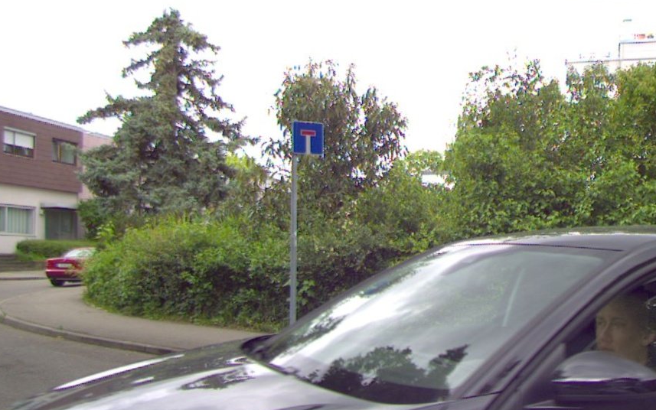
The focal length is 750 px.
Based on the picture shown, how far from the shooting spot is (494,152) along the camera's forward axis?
1074cm

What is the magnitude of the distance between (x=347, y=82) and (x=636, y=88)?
5.21 meters

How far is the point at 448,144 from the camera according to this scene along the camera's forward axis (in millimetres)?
10943

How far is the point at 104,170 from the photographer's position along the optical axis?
21.0 m

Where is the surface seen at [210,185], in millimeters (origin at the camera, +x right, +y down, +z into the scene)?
(-3234, -510, 22352)

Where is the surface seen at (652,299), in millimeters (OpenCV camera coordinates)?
(1032, 287, 2264)

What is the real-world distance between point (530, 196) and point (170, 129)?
15.2 m

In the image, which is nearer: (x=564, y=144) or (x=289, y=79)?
(x=564, y=144)

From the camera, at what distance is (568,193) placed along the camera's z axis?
1028 centimetres

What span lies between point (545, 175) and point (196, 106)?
1555 cm

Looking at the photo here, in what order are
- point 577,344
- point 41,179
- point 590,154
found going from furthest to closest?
point 41,179 > point 590,154 > point 577,344

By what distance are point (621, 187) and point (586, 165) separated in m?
0.82

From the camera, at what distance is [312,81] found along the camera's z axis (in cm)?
1446

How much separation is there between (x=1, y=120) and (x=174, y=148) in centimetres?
1728

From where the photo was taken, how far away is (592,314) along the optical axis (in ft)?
12.2

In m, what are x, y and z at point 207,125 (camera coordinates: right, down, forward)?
(-3.55, -2.29, 23.89)

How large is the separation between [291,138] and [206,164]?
12.8m

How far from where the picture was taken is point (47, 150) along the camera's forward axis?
138 ft

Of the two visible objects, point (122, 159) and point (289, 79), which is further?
point (122, 159)

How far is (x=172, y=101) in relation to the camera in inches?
888

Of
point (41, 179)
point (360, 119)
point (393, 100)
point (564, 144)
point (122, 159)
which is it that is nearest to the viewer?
point (564, 144)

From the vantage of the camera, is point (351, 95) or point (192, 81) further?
point (192, 81)

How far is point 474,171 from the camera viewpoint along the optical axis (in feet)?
35.9
